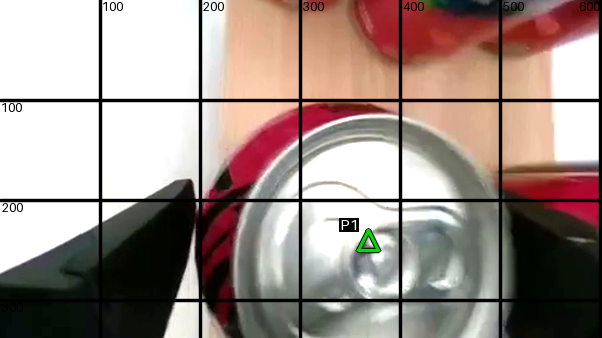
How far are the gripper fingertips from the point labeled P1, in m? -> Distance is 0.037 meters.
